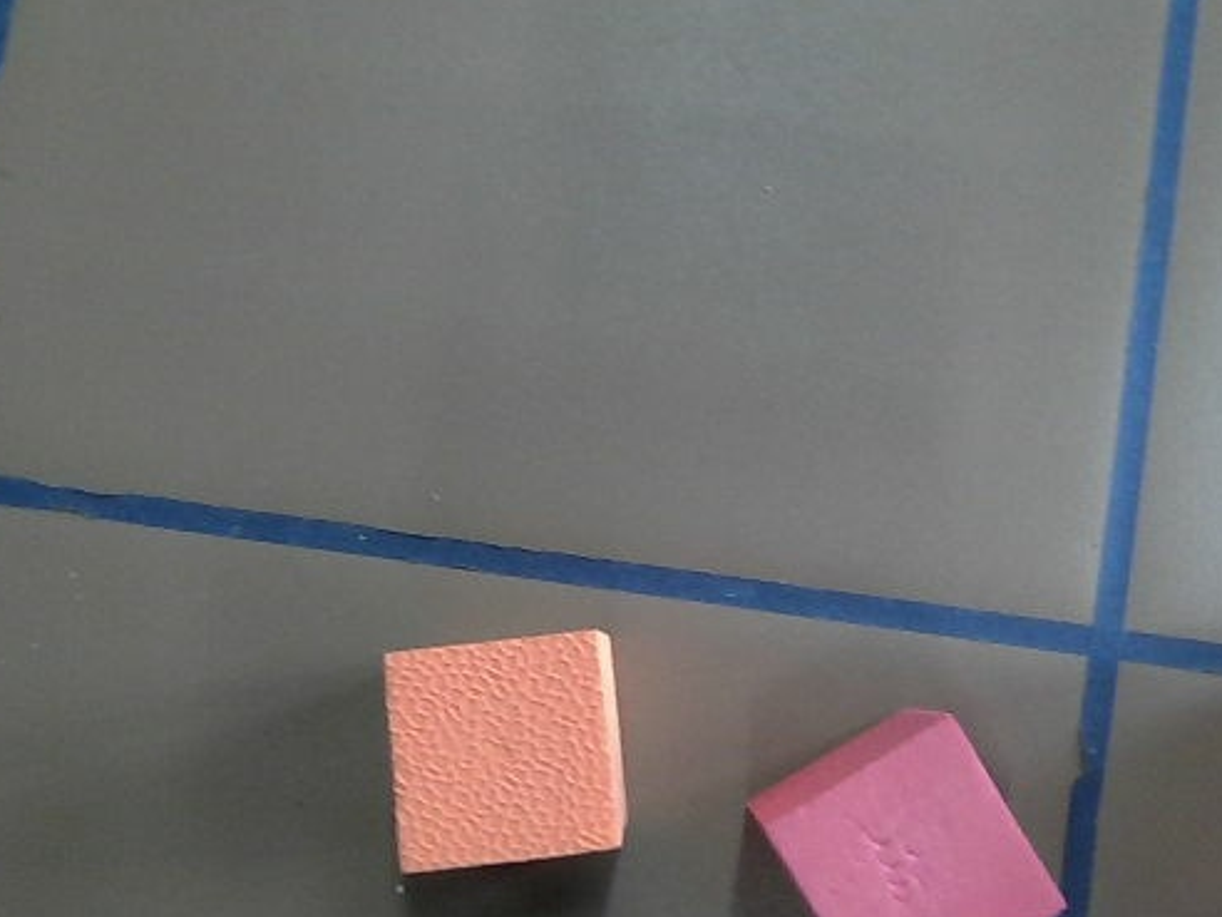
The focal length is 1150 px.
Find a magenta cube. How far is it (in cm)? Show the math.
Location: (902, 846)
Opposite edges: (814, 912), (1002, 799)
Span in the image = √((1002 − 814)² + (912 − 799)²) = 219 px
Real span ≈ 5.9 cm
Distance from the camera = focal length × real span / span in the image = 1150 × 5.9 / 219 = 31.0 cm
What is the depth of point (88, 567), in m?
0.378
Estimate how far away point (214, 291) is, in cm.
38.4
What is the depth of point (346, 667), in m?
0.375
